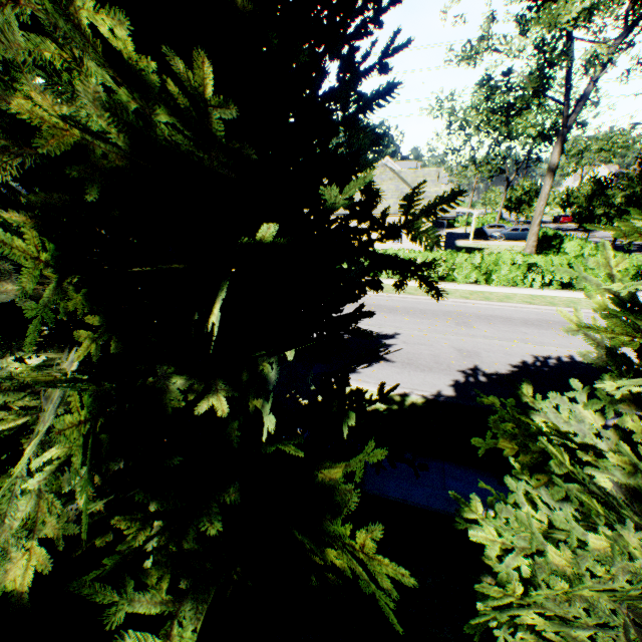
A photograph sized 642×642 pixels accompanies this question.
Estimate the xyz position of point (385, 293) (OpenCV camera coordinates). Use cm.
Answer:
(333, -142, 1650)

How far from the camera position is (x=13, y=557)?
137cm

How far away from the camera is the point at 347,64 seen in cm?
223

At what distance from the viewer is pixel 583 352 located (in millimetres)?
2404

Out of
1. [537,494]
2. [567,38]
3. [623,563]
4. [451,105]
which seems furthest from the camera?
[451,105]

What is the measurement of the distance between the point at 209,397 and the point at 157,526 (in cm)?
97

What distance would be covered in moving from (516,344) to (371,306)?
6.03 m

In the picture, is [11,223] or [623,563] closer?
[11,223]

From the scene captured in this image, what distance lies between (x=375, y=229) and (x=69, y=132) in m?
1.57

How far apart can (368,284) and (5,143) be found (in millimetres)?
1931

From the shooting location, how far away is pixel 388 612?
66.9 inches

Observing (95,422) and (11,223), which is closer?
(95,422)

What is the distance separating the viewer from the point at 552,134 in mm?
37938

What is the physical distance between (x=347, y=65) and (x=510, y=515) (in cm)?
397

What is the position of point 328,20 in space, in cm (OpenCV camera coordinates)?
(4, -176, 189)

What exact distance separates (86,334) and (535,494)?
4.34 m

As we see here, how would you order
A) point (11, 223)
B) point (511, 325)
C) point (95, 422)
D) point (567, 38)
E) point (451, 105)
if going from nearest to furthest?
point (95, 422) < point (11, 223) < point (511, 325) < point (567, 38) < point (451, 105)

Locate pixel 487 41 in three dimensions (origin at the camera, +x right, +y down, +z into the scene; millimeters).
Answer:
(8639, -14537, 16703)

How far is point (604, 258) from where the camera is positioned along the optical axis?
8.86ft

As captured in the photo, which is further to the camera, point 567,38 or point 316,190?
point 567,38

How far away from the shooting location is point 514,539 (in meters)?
2.67

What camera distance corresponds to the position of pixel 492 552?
263cm

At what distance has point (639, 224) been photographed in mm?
20516
